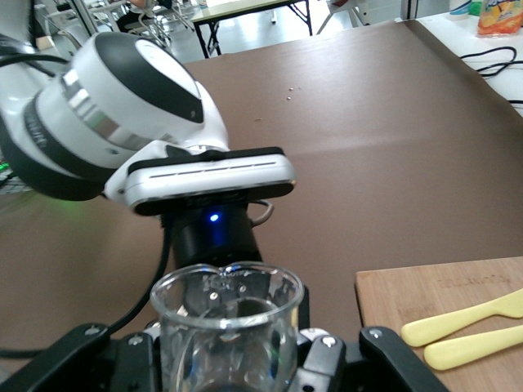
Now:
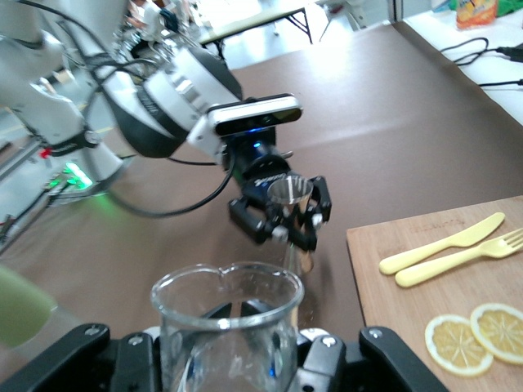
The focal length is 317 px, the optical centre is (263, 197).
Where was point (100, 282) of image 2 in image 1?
[38, 304]
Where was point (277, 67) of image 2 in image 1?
[274, 56]
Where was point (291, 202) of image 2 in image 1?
moved
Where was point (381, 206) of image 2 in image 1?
[397, 241]
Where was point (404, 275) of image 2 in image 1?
[436, 353]
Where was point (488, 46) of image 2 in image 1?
[516, 58]
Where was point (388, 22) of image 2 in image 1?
[400, 19]
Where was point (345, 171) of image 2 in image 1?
[352, 190]
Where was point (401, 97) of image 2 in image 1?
[418, 106]
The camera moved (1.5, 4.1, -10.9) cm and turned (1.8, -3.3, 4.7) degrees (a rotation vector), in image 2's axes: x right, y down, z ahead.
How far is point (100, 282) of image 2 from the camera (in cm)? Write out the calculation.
In image 1: (38, 304)
Lens distortion: small
Corrected for the turn = (38, 304) rotated by (-1.8, 3.3, -4.7) degrees = (71, 328)
Parallax in y = 328 - 282 = 46 px
Pixels from centre = 328 - 197 = 131 px
Depth = (focal length * move down - pixels from centre * move ahead) / parallax = (317 * 4.1 - 131 * (-10.9)) / 46 = (1299.7 - (-1427.9)) / 46 = 2727.6 / 46 = 59.3 cm
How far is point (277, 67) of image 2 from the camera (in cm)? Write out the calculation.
In image 1: (274, 56)
Lens distortion: small
Corrected for the turn = (274, 56) rotated by (-1.8, 3.3, -4.7) degrees = (281, 66)
Parallax in x = 281 - 277 = 4 px, too small to triangulate
Depth ≈ 121.7 cm
